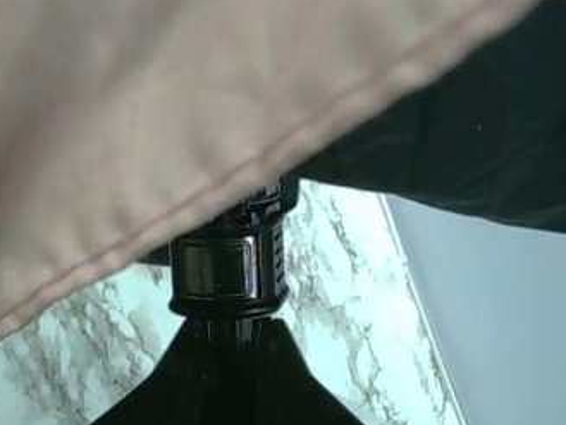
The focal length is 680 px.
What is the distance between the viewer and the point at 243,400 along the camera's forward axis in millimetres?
99

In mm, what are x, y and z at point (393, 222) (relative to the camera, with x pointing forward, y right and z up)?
(880, 142, -14)

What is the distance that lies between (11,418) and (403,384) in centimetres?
43.5

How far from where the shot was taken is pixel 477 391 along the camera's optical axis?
31.67 inches

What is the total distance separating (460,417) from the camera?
808 mm

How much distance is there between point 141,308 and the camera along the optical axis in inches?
26.11

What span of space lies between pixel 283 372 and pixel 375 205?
78.2cm

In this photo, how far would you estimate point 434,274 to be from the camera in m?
0.842

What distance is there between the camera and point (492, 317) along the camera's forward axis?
2.537 ft

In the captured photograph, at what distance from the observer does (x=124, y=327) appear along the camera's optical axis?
0.647 metres

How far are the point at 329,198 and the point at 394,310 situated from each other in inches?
6.24

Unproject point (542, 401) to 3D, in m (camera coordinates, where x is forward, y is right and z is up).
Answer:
(0.730, 0.283, -0.206)

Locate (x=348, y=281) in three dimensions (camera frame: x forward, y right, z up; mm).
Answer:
(805, 77, -82)

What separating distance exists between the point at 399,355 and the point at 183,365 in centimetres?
72.4

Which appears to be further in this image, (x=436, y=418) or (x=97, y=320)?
(x=436, y=418)

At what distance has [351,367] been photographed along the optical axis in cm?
75.9

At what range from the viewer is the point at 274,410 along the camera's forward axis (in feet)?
0.295

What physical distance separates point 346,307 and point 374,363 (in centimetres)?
7.2

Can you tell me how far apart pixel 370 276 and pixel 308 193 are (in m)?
0.126
